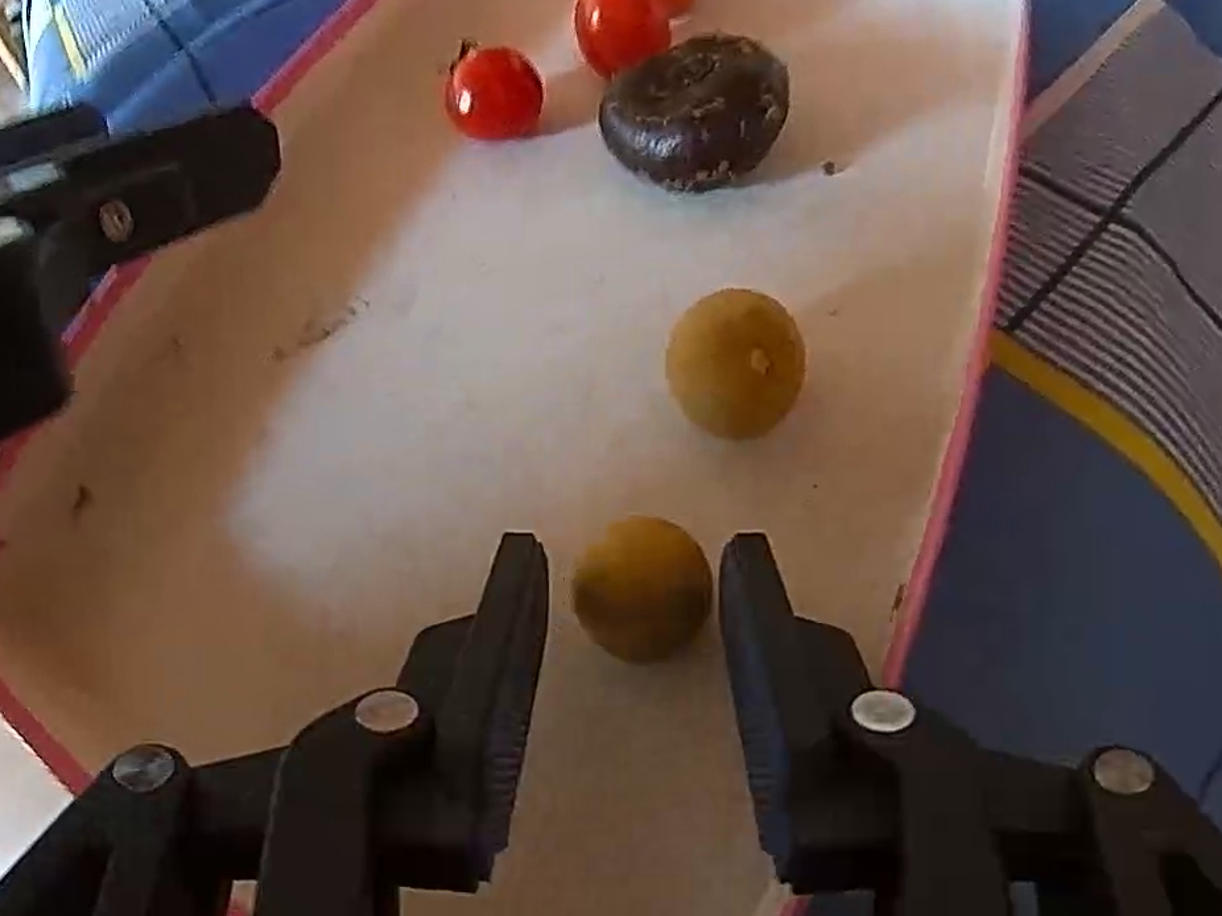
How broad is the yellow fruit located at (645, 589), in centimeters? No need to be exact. Approx. 2 cm
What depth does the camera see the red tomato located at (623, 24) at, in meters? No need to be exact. Approx. 0.20 m
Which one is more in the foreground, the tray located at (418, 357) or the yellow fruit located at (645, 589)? The yellow fruit
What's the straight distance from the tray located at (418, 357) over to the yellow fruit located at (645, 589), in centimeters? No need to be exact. Approx. 8 cm
